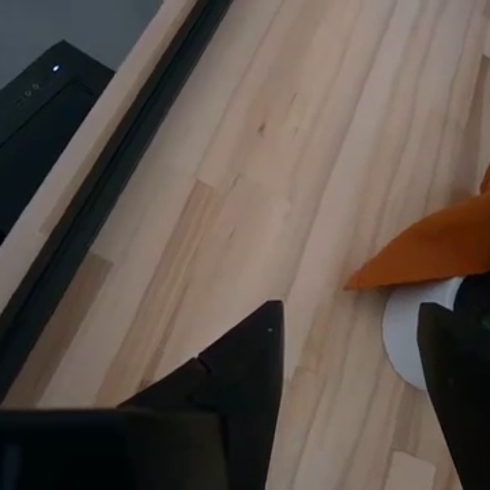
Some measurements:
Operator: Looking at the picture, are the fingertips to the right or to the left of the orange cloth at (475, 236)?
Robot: left
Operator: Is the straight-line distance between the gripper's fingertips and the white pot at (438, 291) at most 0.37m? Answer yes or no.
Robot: yes
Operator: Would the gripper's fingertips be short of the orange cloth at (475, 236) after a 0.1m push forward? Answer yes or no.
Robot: yes
